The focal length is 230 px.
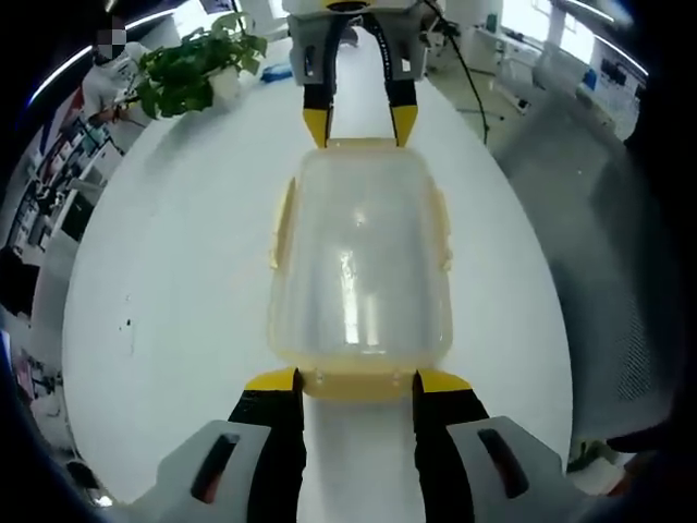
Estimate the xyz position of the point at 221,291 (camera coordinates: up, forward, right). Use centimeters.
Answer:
(-3.3, 22.5, -14.8)

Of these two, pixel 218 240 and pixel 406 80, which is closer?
pixel 406 80

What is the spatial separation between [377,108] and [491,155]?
21.6 centimetres

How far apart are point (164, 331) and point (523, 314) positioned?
41.7 cm

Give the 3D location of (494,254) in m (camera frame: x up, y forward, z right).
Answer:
(0.008, 0.220, 0.153)

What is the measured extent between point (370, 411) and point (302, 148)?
34.3 centimetres

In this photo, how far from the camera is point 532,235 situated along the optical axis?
22.6 cm

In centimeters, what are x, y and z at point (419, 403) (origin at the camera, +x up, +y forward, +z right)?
(-5.7, 7.7, 2.6)

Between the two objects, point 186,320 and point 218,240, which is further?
point 218,240

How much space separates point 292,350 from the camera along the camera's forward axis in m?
0.170

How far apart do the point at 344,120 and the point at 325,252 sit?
0.893ft

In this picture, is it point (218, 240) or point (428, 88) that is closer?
point (218, 240)

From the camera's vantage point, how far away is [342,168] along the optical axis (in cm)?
20.9

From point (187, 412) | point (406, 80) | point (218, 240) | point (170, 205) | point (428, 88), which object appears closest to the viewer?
point (406, 80)

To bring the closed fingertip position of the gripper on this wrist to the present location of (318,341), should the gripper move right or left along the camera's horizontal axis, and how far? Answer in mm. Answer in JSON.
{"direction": "left", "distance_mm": 26}

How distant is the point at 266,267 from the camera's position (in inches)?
9.16

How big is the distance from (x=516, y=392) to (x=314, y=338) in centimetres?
20.3

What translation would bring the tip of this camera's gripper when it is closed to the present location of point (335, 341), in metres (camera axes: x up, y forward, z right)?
(-0.011, 0.046, -0.012)

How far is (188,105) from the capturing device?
36.5 centimetres

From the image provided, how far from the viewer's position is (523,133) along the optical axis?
231 mm

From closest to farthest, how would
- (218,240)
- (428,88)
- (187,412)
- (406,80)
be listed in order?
(406,80)
(187,412)
(218,240)
(428,88)

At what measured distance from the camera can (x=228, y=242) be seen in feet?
0.827

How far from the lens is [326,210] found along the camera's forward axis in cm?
20.2

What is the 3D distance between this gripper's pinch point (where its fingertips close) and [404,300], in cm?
7.5

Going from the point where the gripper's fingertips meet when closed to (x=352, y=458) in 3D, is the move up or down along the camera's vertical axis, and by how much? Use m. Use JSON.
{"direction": "down", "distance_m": 0.122}

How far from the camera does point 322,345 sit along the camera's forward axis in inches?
6.67

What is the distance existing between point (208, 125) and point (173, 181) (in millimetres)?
197
